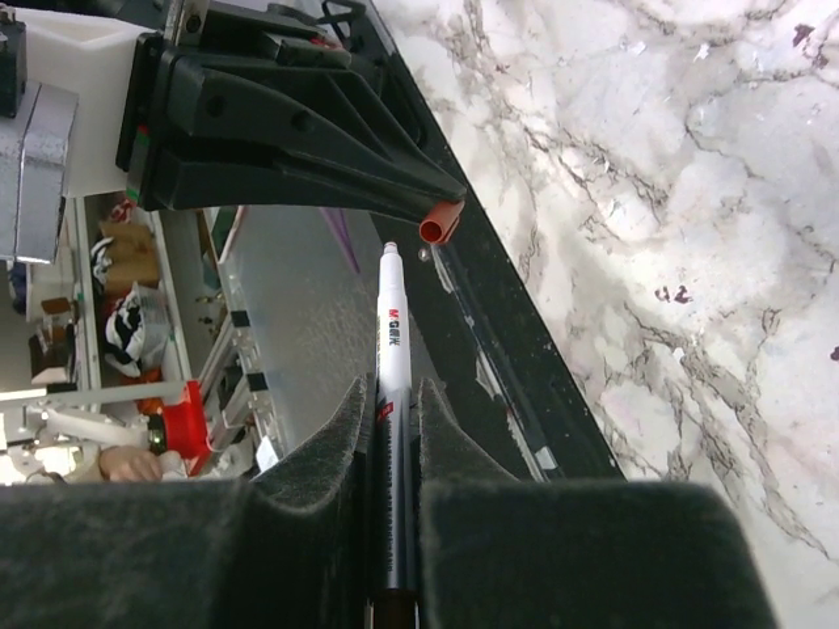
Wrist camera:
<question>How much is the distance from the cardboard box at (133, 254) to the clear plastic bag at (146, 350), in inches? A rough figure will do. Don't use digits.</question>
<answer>Nineteen inches</answer>
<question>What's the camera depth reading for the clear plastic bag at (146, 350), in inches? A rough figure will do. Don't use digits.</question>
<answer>Eighty-one inches</answer>
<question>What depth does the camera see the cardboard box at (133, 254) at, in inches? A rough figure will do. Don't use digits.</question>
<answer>Eighty-eight inches</answer>
